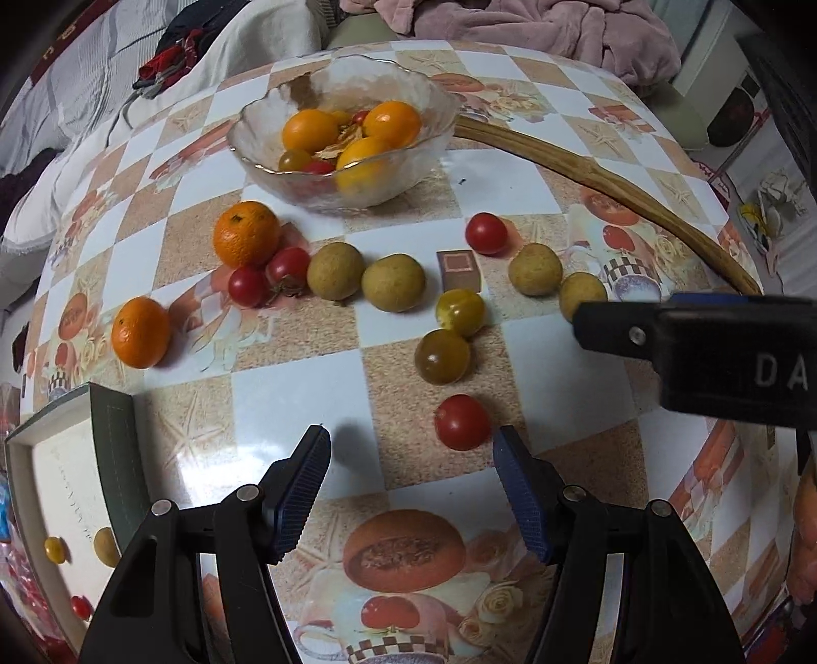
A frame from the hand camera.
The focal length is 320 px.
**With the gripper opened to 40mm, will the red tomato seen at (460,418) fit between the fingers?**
yes

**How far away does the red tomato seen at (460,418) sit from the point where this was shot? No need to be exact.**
Around 115mm.

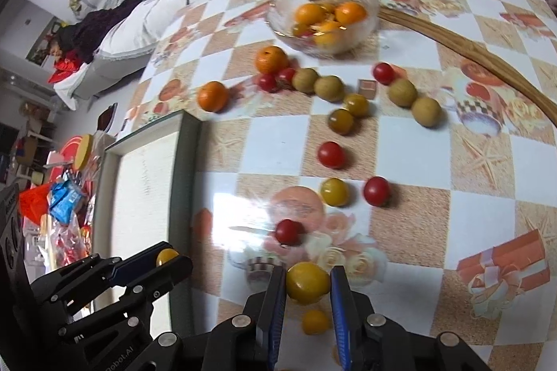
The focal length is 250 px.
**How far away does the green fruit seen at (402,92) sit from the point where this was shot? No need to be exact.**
Around 180mm.

